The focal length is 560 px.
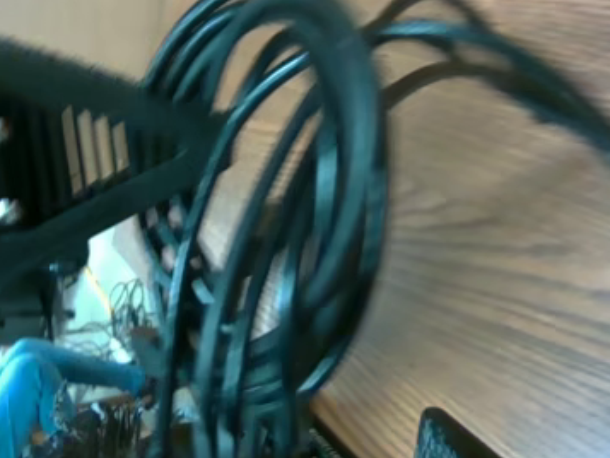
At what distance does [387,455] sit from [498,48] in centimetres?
28.2

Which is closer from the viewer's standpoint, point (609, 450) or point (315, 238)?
point (315, 238)

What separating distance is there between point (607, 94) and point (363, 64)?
241 mm

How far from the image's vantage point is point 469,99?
364 millimetres

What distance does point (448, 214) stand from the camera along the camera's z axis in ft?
1.21

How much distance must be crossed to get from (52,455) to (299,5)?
0.340 feet

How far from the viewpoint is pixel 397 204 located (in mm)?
404

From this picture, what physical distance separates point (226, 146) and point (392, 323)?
10.63 inches

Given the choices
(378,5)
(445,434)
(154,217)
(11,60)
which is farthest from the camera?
(378,5)

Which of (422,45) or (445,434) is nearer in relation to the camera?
(445,434)

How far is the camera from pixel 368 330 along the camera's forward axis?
416 millimetres

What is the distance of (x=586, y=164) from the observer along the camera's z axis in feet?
0.99

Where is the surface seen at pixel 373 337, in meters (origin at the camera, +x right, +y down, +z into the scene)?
(0.050, 0.080, 0.411)

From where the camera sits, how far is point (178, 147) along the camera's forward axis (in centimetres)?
15.6

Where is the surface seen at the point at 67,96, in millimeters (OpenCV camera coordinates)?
(-61, -34, 140)

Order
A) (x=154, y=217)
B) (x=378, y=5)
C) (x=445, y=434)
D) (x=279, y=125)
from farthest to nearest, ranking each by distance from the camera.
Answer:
(x=279, y=125) > (x=378, y=5) > (x=154, y=217) > (x=445, y=434)

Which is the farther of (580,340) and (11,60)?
(580,340)

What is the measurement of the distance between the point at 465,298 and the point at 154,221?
0.797 feet

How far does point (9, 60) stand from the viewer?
13.2cm

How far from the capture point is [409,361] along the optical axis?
1.260ft

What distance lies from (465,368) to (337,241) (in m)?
0.27

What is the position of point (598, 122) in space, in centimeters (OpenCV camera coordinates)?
(15.5, -5.7, 30.0)

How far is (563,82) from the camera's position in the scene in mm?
317
